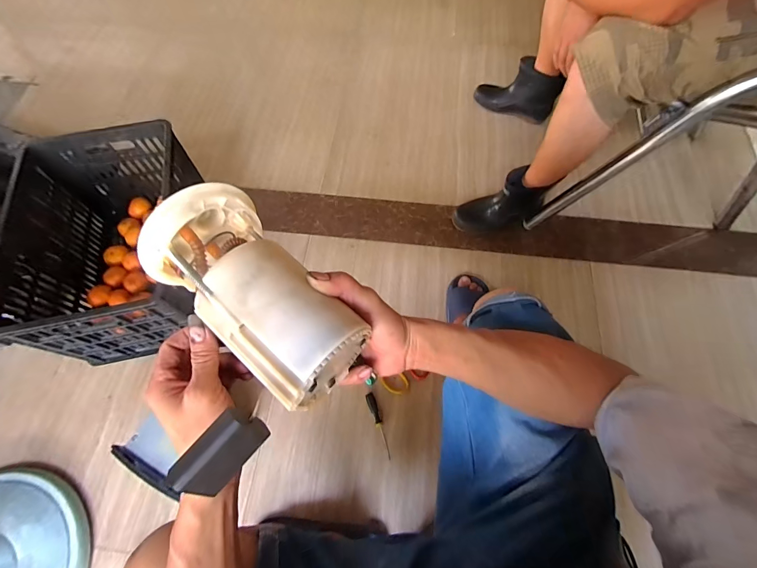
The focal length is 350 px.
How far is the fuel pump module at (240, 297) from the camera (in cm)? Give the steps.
Opposite edges: (162, 201), (340, 381)
Real size parallel to the image plane ≈ 22.7 cm
Size in the image = √((340 − 162)² + (381 − 201)²) = 253 px
Distance = focal length × real size / size in the image = 350 × 22.7 / 253 = 31.4 cm
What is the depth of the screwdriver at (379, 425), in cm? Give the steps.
Opposite edges: (368, 391), (390, 458)
Real size parallel to the image plane ≈ 16.1 cm
Size in the image = √((390 − 368)² + (458 − 391)²) = 71 px
Distance = focal length × real size / size in the image = 350 × 16.1 / 71 = 79.4 cm
